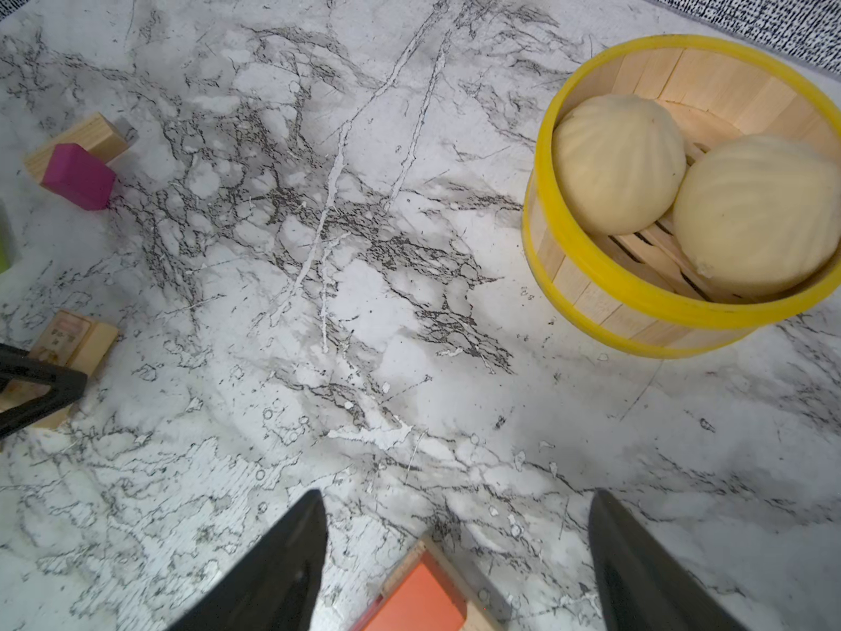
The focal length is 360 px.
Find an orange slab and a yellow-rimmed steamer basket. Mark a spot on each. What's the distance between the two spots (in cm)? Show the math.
Orange slab: at (417, 599), depth ≈ 15.7 cm
Yellow-rimmed steamer basket: at (699, 318), depth ≈ 15.9 cm
Difference across the image ≈ 17.0 cm
Depth difference = 15.9 − 15.7 = 0.2 cm
Total distance = √(difference across the image² + depth difference²) = √(17.0² + 0.2²) = 17.0 cm
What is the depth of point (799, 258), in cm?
16.3
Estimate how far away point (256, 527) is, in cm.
19.4
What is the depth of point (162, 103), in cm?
29.1
